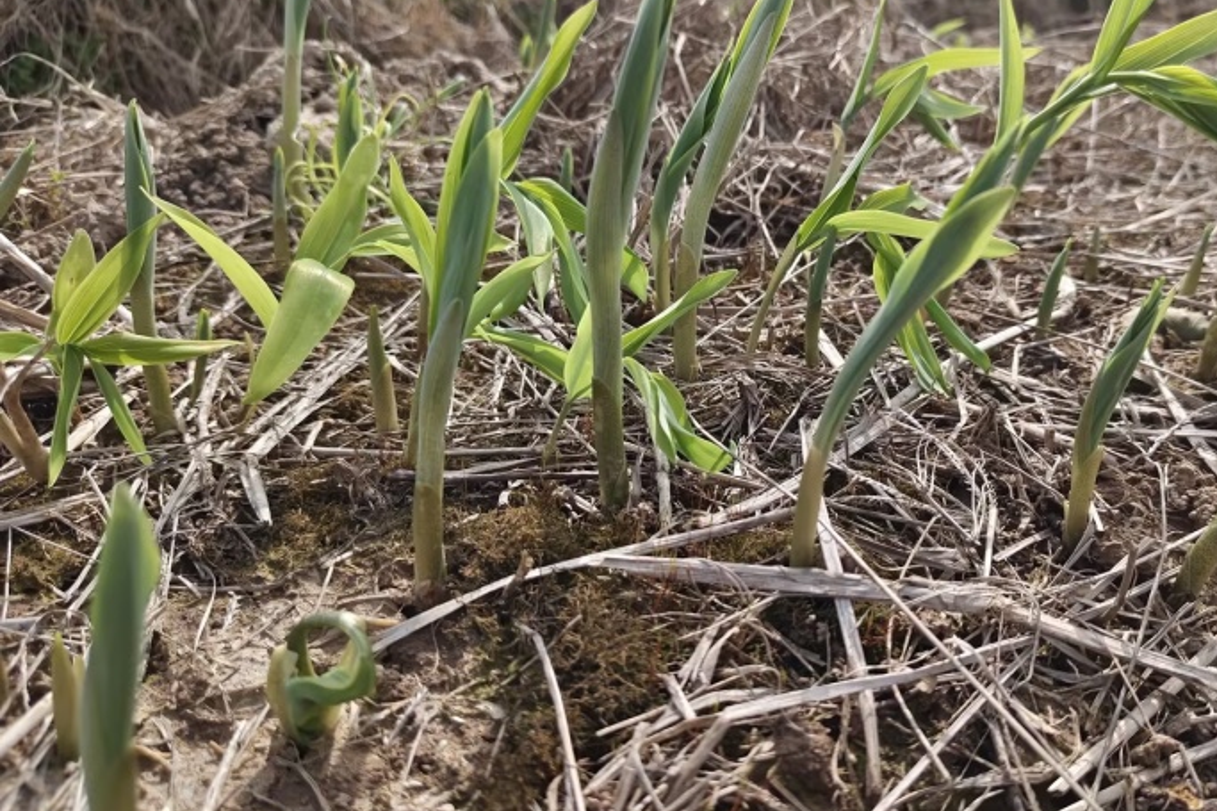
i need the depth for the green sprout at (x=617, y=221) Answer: 48.2cm
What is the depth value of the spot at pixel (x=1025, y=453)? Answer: 59.5cm
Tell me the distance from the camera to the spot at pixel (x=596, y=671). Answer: 48.4cm
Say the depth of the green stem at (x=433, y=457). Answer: 48.1cm
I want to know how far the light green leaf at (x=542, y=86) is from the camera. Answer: 53.2cm
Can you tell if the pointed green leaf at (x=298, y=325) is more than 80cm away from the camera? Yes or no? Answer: no
